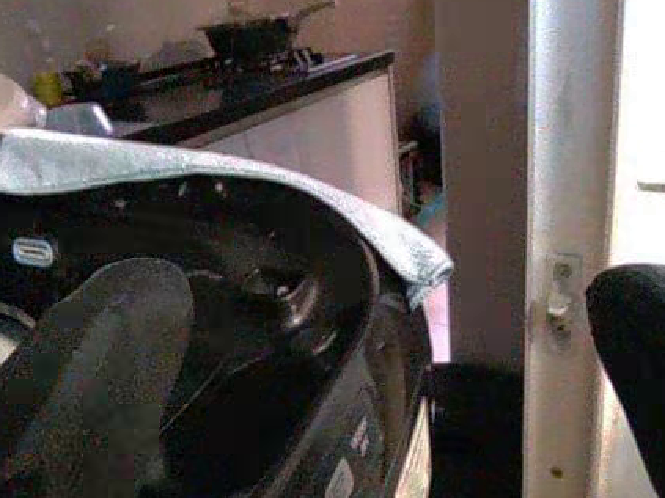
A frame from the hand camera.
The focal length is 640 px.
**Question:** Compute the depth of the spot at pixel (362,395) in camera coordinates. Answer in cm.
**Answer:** 24.0

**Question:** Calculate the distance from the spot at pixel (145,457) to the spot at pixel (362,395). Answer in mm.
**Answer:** 162

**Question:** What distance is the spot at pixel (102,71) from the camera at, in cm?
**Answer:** 124.0

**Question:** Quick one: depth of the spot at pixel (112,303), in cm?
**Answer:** 8.2

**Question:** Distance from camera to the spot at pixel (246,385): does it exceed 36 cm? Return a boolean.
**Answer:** False

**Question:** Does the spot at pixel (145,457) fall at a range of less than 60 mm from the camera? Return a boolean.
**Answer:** False

